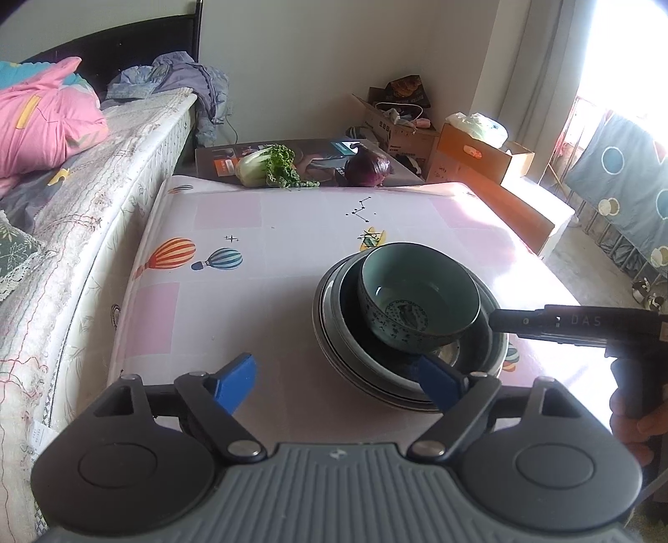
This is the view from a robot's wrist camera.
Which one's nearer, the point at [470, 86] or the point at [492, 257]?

the point at [492, 257]

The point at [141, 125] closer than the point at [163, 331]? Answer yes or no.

no

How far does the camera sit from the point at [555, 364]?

313 mm

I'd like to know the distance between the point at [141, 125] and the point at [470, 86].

1465 mm

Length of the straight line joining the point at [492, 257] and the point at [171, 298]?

461 mm

